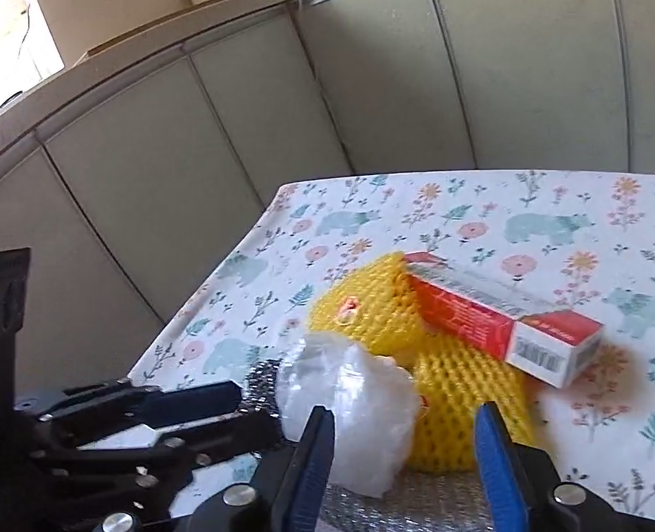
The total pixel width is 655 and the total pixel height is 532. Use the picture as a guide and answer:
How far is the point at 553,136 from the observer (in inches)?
34.14

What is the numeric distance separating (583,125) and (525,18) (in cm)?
28.4

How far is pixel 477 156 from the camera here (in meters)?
1.021

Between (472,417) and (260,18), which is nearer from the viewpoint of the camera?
(472,417)

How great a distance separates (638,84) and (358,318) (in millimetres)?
878

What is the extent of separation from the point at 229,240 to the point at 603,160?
88.3cm

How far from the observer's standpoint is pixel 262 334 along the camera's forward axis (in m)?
0.320

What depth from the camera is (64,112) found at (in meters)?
0.579

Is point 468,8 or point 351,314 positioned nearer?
point 351,314

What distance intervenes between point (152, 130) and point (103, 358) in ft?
1.384

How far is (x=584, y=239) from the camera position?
260 mm

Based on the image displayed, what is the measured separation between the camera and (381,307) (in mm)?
226

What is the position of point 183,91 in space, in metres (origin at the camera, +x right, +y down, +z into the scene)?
(-0.302, -0.354, 0.778)

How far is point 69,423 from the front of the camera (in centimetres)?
16.1

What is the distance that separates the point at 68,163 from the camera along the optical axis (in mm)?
603

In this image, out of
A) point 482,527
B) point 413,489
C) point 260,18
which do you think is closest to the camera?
point 482,527

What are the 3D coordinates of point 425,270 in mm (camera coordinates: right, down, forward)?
(58, 2, 249)

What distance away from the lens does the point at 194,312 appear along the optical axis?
38.2cm

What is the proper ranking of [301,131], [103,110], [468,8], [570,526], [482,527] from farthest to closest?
[301,131] > [468,8] > [103,110] > [482,527] > [570,526]

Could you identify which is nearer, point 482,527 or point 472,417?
point 482,527

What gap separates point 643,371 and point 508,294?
0.087m

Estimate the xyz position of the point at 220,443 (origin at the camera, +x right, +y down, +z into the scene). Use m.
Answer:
(-0.047, 0.071, 0.161)

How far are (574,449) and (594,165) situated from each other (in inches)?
36.61
